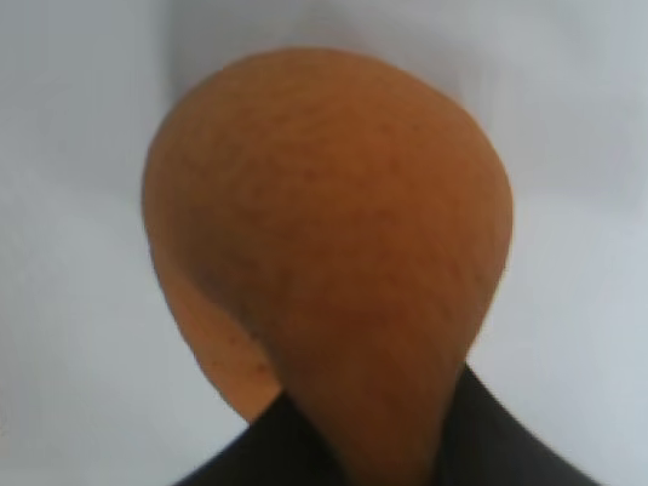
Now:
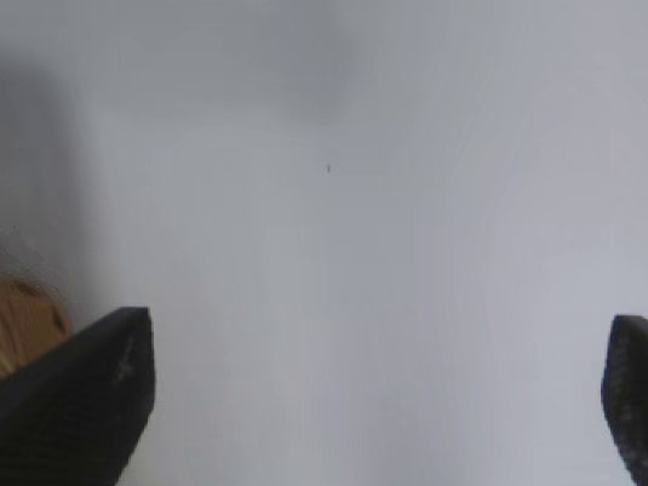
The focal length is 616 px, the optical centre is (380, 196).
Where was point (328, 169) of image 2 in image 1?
out of view
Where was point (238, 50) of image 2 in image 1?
out of view
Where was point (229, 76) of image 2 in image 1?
out of view
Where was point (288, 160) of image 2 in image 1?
out of view
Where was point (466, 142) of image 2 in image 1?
out of view
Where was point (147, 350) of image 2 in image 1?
on the gripper
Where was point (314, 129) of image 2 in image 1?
out of view
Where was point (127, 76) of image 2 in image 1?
out of view
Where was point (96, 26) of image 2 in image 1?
out of view
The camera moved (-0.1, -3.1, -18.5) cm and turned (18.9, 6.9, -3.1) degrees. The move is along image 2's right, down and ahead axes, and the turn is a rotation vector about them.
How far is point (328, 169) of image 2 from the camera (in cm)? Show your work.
Same point in image 1: out of view, so can't triangulate
Estimated depth ≈ 31.2 cm
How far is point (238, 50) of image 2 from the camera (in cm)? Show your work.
Same point in image 1: out of view, so can't triangulate
Estimated depth ≈ 31.1 cm
